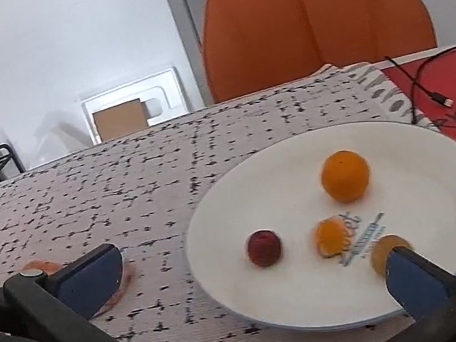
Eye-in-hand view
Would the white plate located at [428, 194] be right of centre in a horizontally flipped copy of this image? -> no
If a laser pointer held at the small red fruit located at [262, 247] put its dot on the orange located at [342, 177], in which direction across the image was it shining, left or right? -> right
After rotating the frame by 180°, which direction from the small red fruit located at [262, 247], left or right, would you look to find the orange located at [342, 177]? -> left
